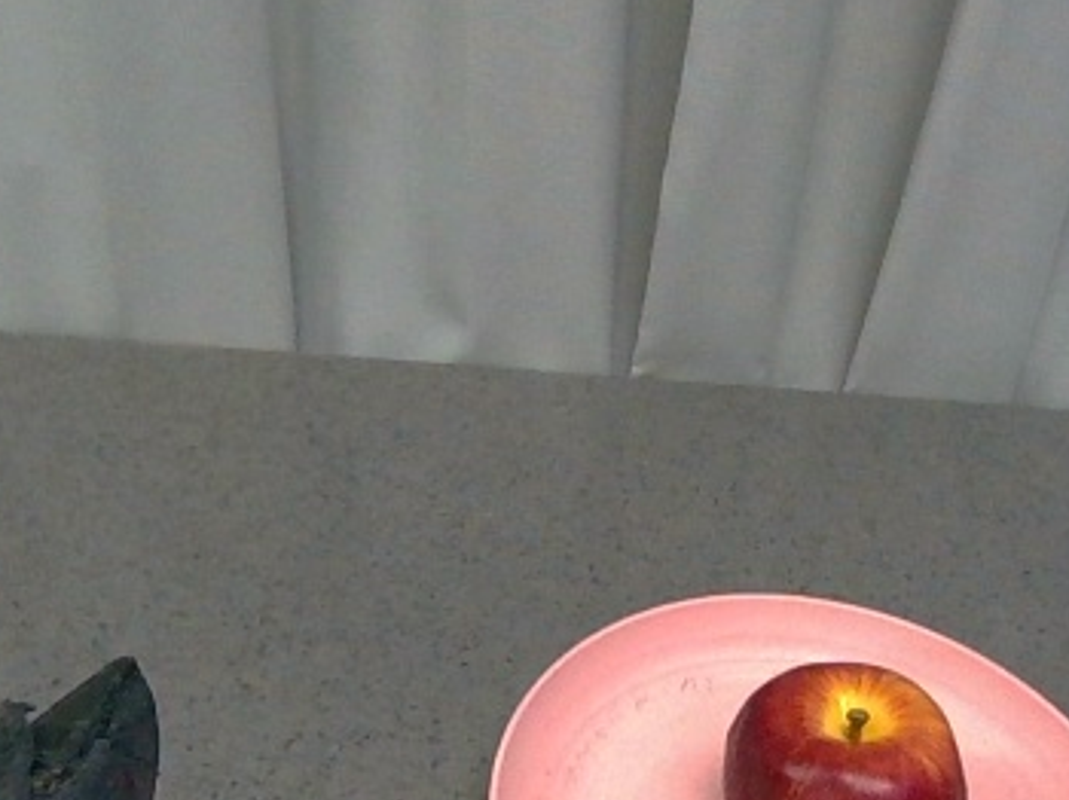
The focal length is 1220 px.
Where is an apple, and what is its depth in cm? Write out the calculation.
Pixel: (841, 761)
Opposite edges: (725, 796), (966, 796)
Size in the image = 966 - 725 = 241 px
Real size ≈ 7.4 cm
Distance from the camera = focal length * real size / size in the image = 1220 * 7.4 / 241 = 37.5 cm
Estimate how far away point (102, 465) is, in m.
0.616
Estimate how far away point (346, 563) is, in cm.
56.1
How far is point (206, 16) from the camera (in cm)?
61.6
